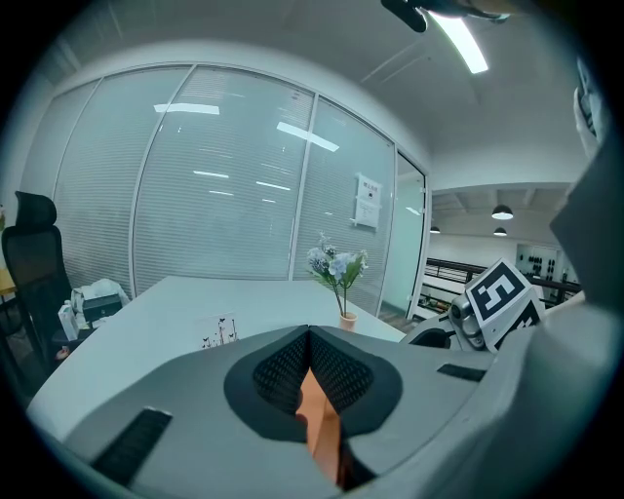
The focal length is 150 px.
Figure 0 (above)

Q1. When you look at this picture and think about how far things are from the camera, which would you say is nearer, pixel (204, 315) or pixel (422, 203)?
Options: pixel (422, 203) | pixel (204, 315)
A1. pixel (204, 315)

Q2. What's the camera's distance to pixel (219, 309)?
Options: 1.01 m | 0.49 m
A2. 0.49 m

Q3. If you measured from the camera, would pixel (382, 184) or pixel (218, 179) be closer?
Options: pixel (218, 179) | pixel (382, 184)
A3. pixel (218, 179)

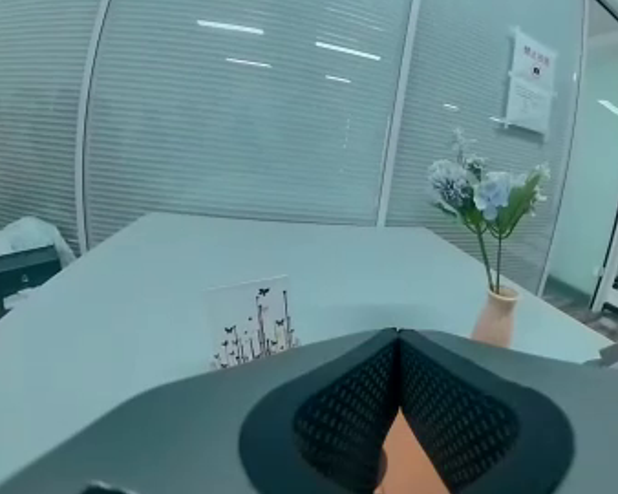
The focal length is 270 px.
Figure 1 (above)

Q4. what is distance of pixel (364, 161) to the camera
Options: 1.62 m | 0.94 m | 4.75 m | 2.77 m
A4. 0.94 m

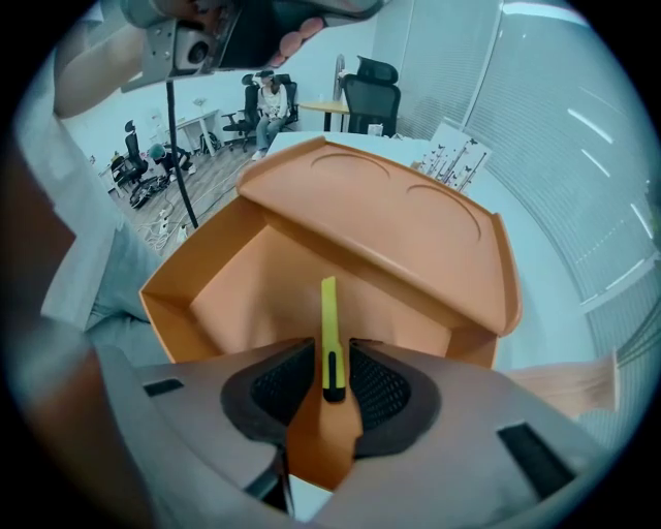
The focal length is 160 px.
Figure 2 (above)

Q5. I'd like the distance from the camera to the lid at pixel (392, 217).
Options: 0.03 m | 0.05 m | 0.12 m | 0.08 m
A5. 0.12 m

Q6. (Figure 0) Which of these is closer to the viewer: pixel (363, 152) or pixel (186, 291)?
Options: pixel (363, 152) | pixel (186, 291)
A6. pixel (186, 291)

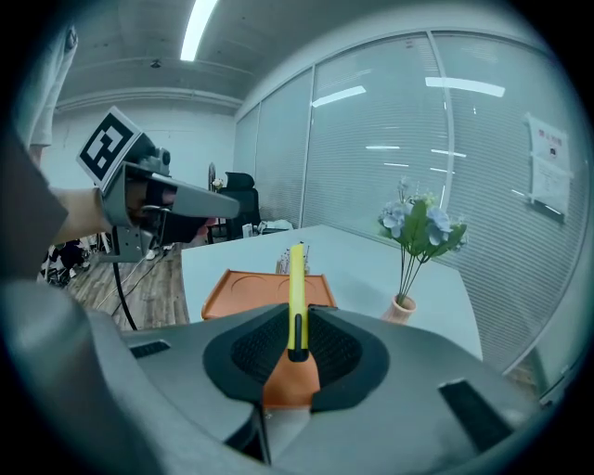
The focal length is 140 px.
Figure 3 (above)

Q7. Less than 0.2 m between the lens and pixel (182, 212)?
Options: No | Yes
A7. Yes

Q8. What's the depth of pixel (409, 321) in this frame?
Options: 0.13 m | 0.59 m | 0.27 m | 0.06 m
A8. 0.27 m

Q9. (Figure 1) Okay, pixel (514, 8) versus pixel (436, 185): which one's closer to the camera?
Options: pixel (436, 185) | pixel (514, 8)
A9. pixel (436, 185)

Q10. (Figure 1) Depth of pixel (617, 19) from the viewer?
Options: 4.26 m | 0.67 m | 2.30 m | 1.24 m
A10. 0.67 m

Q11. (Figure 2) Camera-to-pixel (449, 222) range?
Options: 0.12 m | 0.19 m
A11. 0.12 m

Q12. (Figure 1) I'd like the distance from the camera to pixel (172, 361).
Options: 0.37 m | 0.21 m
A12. 0.37 m

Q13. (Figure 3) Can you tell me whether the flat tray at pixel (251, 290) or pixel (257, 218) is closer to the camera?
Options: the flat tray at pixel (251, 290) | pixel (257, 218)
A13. the flat tray at pixel (251, 290)

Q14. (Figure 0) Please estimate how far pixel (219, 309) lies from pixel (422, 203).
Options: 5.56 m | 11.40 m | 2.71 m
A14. 2.71 m

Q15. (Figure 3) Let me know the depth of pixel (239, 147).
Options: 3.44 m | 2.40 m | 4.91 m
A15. 2.40 m

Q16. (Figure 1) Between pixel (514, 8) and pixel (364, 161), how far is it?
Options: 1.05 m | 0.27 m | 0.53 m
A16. 1.05 m

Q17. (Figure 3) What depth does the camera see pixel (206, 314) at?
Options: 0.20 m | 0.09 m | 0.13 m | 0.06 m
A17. 0.20 m

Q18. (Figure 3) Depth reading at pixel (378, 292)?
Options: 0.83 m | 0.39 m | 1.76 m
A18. 0.39 m

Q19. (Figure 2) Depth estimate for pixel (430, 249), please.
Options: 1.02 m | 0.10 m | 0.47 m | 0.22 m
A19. 0.10 m

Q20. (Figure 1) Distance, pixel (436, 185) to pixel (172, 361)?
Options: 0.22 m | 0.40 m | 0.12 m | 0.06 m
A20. 0.40 m

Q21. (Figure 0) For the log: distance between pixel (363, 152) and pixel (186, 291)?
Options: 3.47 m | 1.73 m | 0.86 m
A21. 1.73 m

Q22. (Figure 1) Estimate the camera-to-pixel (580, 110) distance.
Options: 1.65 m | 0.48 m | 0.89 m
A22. 0.89 m

